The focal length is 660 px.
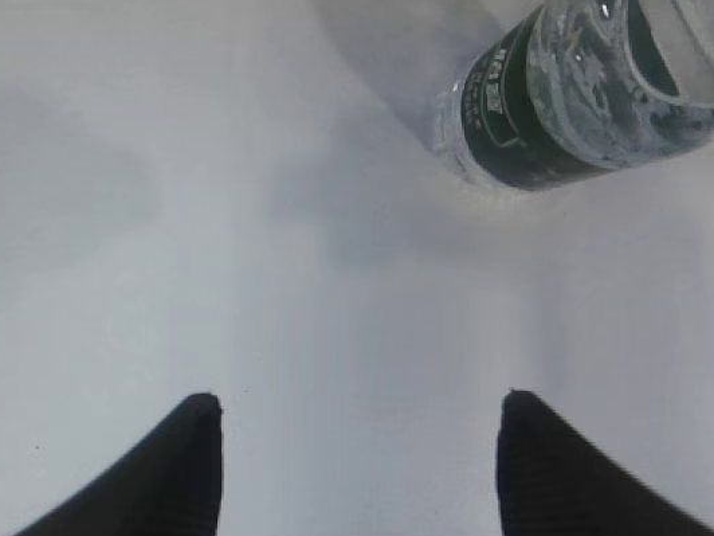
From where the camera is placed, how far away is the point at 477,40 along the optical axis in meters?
0.29

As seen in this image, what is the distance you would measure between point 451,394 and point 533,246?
7.4cm

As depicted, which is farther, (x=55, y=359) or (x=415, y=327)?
(x=415, y=327)

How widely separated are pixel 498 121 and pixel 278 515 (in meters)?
0.17

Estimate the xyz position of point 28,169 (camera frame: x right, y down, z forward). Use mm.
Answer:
(-122, -37, 247)

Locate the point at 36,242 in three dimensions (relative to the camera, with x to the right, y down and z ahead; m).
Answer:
(-0.120, -0.010, 0.247)

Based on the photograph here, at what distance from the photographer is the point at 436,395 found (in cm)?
27.9

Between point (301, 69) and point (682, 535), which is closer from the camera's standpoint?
point (682, 535)

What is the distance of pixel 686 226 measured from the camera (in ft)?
1.01

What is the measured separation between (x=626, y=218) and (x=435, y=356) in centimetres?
10.8

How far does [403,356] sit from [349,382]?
2.5cm

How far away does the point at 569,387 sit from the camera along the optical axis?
0.29 m

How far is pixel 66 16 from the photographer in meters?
0.25

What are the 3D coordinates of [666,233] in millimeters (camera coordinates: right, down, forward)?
(141, -16, 304)

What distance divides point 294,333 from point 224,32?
0.12 metres

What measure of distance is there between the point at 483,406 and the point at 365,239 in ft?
0.29

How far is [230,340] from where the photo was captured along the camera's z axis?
26.1 cm

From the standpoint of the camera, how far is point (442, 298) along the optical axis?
0.921 ft

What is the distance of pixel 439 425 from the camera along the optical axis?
0.28 meters

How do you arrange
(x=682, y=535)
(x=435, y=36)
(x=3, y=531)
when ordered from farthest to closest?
(x=435, y=36) > (x=3, y=531) > (x=682, y=535)

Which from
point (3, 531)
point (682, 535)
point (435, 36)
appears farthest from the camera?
point (435, 36)

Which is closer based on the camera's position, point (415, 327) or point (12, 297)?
point (12, 297)

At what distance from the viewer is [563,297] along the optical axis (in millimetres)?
293
